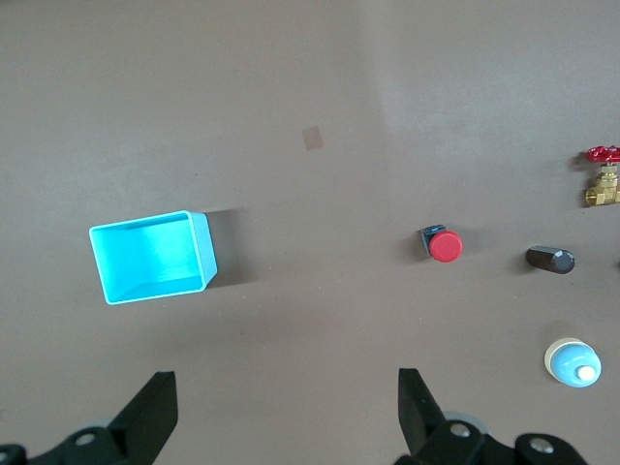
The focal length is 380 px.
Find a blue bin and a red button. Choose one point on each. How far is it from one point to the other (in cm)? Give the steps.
Blue bin: pixel (151, 257), depth ≈ 56.5 cm
Red button: pixel (447, 244), depth ≈ 44.8 cm
Offset across the image ≈ 40.5 cm
Depth offset = 56.5 - 44.8 = 11.7 cm
Distance = √(offset across the image² + depth offset²) = √(40.5² + 11.7²) = 42.2 cm
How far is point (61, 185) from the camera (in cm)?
56.5
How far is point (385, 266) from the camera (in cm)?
53.7
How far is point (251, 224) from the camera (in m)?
0.546
